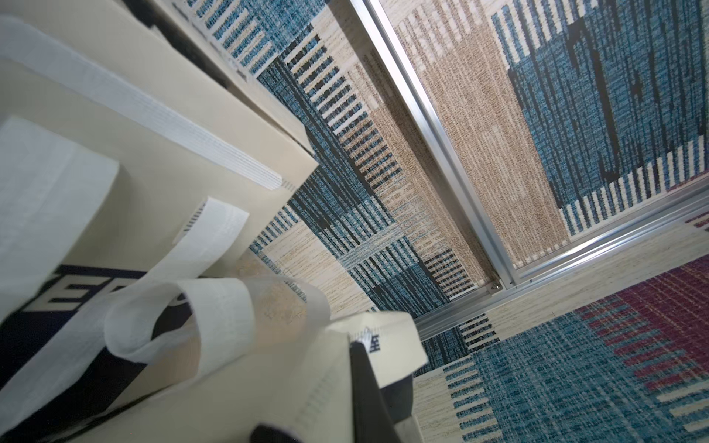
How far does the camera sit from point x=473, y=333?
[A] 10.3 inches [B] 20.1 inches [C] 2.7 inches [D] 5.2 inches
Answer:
B
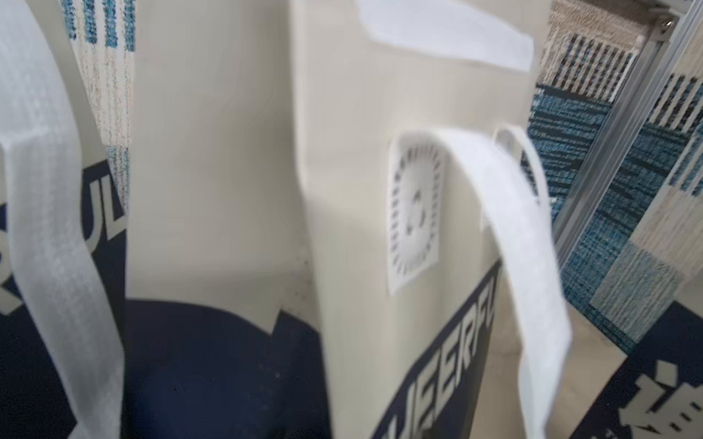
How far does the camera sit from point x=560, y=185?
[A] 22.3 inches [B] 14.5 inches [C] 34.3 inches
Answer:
A
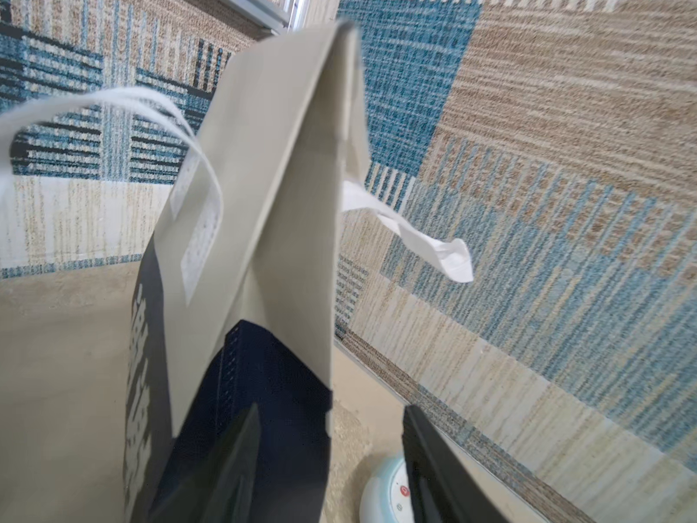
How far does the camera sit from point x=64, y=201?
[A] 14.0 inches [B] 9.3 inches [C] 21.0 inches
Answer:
A
